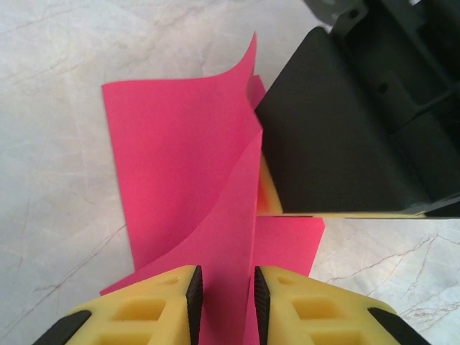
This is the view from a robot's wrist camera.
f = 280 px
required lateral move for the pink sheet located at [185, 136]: Left.
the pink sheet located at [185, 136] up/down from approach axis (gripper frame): Up: 25mm.
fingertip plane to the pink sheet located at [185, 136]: 74mm.
